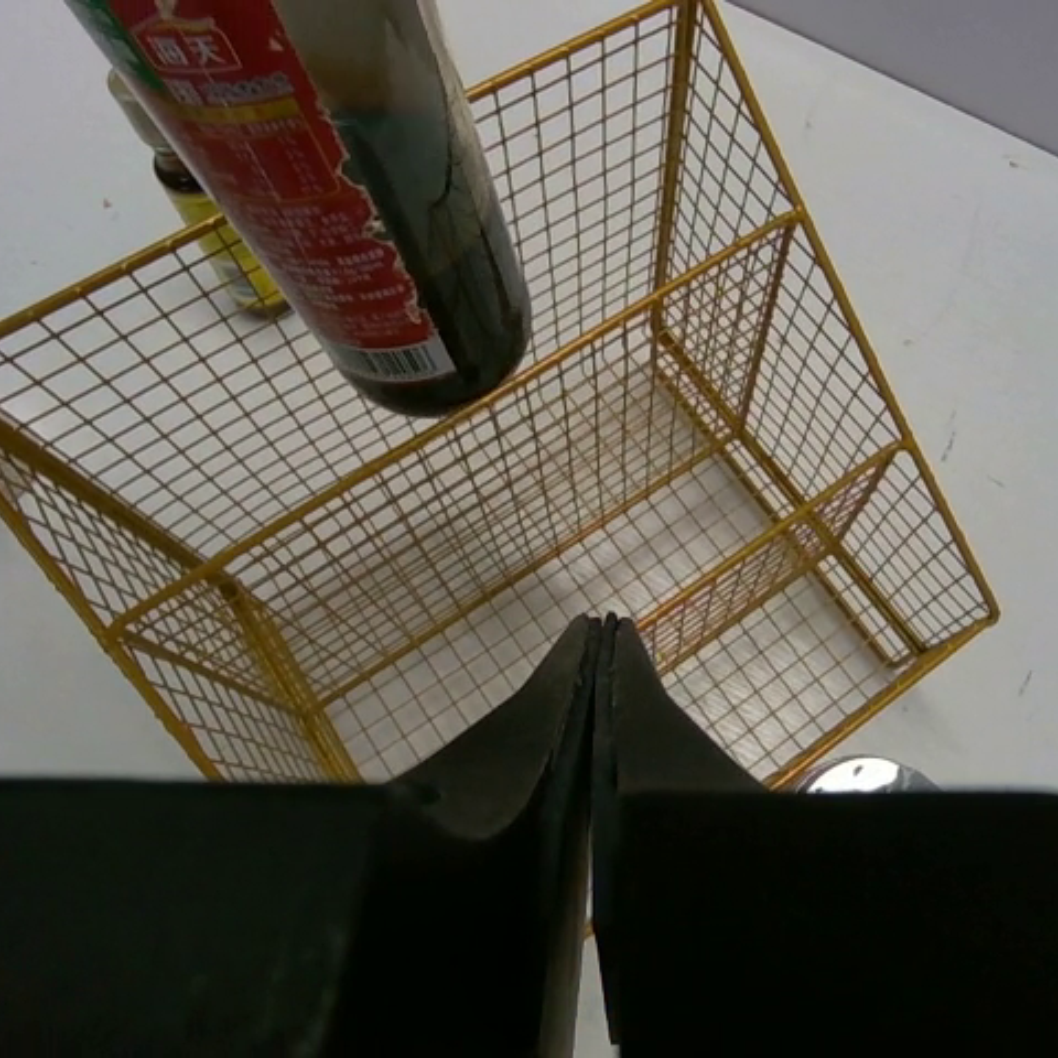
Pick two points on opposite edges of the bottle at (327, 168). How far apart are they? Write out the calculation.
Physical span: about 6.3 cm
Edge pixels: (231, 222), (464, 92)
Span in pixels = sqrt((464 - 231)^2 + (222 - 92)^2) = 267 px
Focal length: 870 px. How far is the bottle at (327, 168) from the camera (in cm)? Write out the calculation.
Depth = focal length * physical span / span in pixels = 870 * 6.3 / 267 = 20.5 cm
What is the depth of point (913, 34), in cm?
53.8
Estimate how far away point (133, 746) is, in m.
0.417
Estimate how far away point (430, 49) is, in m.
0.187
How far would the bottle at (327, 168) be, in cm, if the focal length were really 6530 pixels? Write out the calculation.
Depth = focal length * physical span / span in pixels = 6530 * 6.3 / 267 = 154.1 cm
